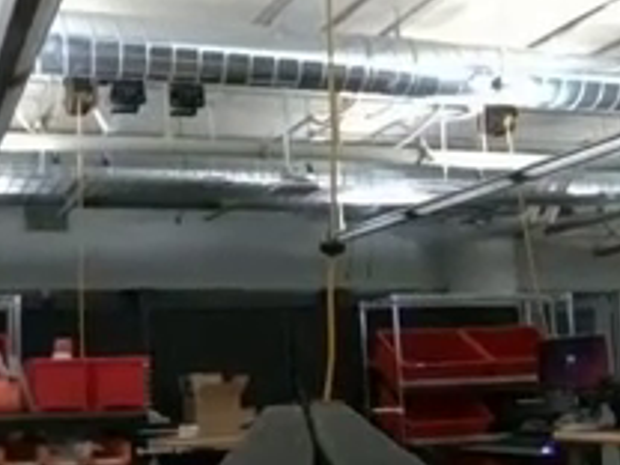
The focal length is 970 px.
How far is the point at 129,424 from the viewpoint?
2.32 m

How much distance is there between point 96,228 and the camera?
529.0 centimetres

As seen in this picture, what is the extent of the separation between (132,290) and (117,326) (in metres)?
0.22

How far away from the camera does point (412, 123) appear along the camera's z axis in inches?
209.61

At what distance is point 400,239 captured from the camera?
18.378 feet

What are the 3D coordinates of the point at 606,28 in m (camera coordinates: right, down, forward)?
(1.357, -0.941, 4.691)

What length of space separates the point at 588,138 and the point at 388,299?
1.43 meters

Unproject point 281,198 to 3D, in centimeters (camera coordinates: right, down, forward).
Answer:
(-17.5, -18.5, 540.5)

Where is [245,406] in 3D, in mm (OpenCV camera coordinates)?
(-354, 932, 5096)

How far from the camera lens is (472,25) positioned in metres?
4.55

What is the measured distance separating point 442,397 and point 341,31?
201.7cm

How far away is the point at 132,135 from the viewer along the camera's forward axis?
513.4 cm

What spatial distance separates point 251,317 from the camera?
5.23 metres

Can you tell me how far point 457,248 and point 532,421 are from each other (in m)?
1.10

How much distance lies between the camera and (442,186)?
5.46 m

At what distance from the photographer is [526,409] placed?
5.05 meters

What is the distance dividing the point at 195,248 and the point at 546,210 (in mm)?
1973
